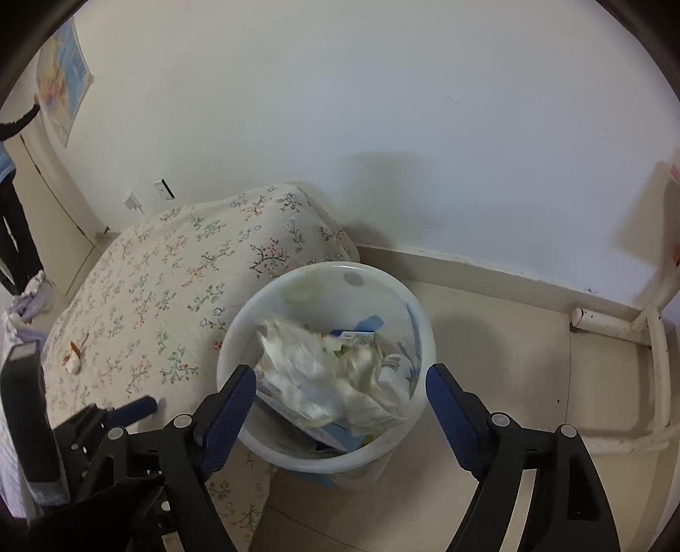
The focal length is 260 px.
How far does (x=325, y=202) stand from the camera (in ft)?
1.73

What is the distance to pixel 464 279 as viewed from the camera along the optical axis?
519mm

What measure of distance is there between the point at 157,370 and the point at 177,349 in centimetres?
3.6

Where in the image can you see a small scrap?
(72, 359)

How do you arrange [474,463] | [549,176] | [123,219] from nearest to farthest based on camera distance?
[474,463], [549,176], [123,219]

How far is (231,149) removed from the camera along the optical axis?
488mm

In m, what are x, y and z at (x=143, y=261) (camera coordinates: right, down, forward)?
(-0.352, -0.065, 0.365)

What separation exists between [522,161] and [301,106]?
1.209 ft

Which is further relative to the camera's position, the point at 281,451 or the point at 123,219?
the point at 123,219

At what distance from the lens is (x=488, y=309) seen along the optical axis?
1.643 ft

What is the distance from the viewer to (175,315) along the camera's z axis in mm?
255

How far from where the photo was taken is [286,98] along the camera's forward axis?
35.1 cm

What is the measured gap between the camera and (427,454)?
376 millimetres

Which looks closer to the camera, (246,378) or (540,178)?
(246,378)

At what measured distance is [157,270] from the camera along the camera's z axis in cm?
33.0

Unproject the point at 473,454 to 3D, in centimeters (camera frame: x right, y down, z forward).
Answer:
(4.1, 4.9, 6.4)

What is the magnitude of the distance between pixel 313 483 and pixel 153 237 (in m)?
0.54

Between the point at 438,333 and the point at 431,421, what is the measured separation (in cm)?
17.8
